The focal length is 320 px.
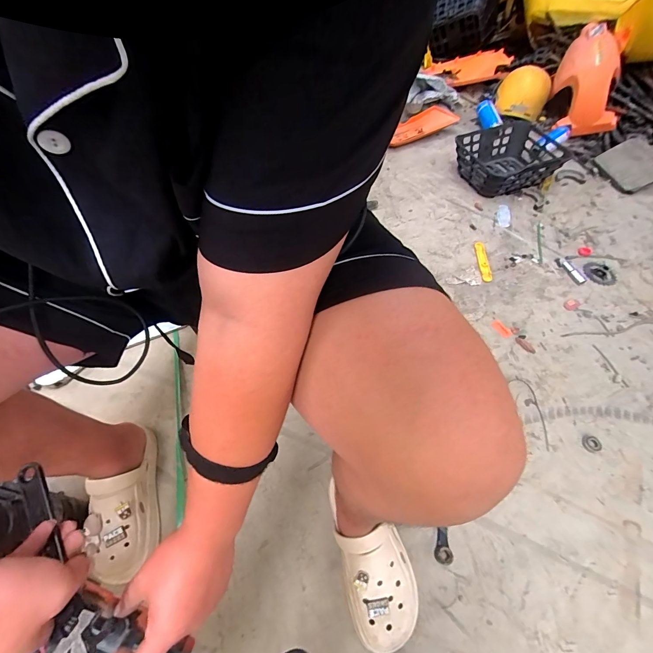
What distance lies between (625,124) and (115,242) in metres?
1.565

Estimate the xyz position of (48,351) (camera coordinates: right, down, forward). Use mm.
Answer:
(-291, 26, 337)

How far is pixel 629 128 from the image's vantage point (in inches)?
42.43

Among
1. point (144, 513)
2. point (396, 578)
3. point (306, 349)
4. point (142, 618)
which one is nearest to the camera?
point (306, 349)

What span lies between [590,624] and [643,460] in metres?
0.333

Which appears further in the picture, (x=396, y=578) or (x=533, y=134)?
(x=533, y=134)

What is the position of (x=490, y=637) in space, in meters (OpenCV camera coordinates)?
(0.268, 0.509, 0.525)

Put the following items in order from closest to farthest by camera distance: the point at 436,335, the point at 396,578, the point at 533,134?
the point at 436,335
the point at 396,578
the point at 533,134

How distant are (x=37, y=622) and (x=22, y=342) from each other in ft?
0.778

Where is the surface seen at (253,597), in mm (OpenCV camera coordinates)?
(-127, 472, 558)

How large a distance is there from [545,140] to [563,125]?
0.138 meters

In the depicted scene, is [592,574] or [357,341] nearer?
[357,341]

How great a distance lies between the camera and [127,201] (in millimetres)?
221

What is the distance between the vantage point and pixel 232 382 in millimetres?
230

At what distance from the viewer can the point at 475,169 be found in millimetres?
1037

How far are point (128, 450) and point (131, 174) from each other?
560 millimetres

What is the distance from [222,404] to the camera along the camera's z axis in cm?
24.0

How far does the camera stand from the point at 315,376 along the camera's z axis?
0.239 m

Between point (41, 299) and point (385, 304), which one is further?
point (41, 299)

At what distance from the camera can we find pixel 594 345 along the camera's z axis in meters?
0.798

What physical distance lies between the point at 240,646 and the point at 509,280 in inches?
39.04

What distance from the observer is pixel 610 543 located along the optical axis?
59.4 cm

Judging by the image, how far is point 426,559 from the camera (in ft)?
1.911
